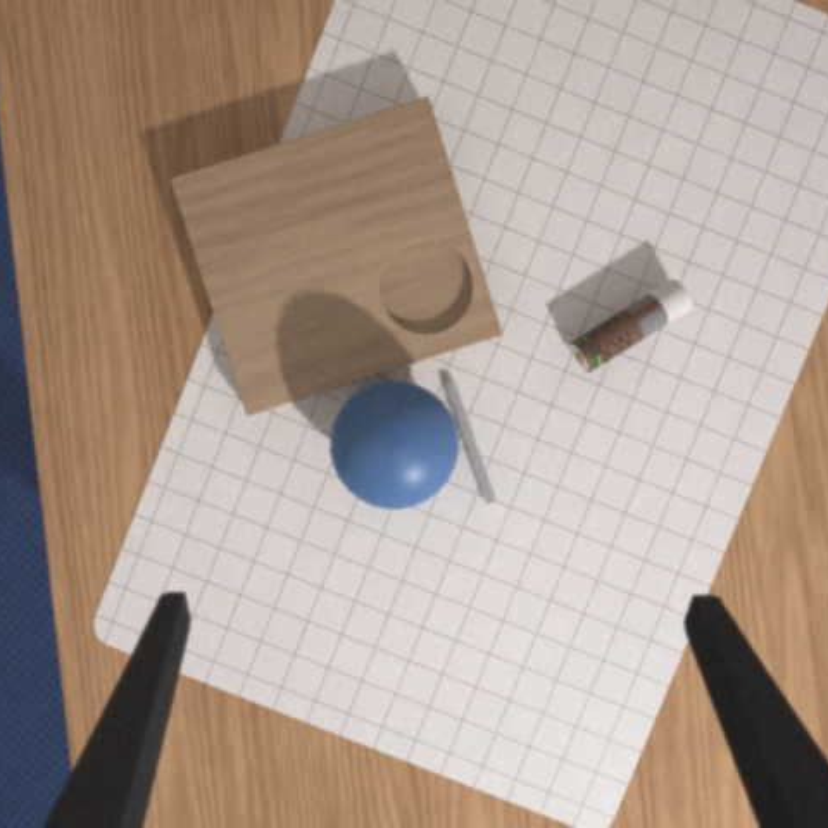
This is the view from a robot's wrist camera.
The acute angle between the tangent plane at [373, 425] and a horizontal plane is 30°.
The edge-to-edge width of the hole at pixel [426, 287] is 5.4 centimeters.
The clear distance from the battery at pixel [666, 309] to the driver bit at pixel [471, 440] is 7.1 centimeters.
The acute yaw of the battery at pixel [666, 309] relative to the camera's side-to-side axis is 32°.
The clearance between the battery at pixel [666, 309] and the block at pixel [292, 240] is 4.2 centimeters.
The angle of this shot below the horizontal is 86°.
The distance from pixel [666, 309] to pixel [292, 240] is 21.8 centimeters.
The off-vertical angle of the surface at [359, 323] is 90°.
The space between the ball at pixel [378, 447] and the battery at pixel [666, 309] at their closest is 8.5 centimeters.
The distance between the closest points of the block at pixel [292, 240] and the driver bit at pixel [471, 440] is 1.7 centimeters.
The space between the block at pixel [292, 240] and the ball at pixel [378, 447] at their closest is 0.7 centimeters.
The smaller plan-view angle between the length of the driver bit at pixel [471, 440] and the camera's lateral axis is 71°.
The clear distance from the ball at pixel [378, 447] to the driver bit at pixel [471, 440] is 1.6 centimeters.
